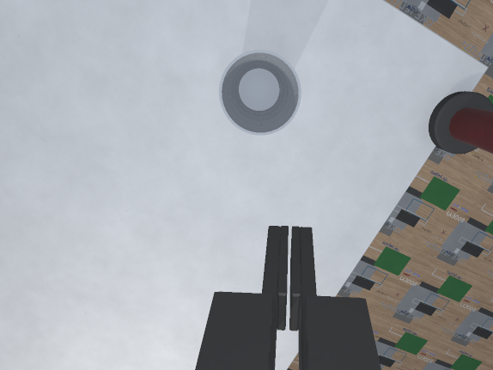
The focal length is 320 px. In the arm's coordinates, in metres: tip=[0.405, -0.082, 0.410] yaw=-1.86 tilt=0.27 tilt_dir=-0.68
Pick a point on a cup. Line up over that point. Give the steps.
Cup: pixel (259, 92)
Where the gripper would land: (262, 115)
Gap right in the image ≈ -0.003 m
Gap up in the image ≈ 0.028 m
Image right, in the arm's axes = (cos(yaw), sin(yaw)) = (cos(-1.86), sin(-1.86)) = (-0.285, -0.958)
Image up, in the arm's axes = (-sin(yaw), cos(yaw)) = (0.958, -0.285)
Move = gap right × image right + gap up × image up = -0.003 × (-0.285, -0.958) + 0.028 × (0.958, -0.285) = (0.028, -0.005) m
New position = tip + move = (0.405, -0.082) + (0.028, -0.005) = (0.433, -0.087) m
Distance to move = √(0.028² + (-0.005)²) = 0.028 m
Already lined up (within 0.02 m)? 0.028 ≥ 0.02, so no
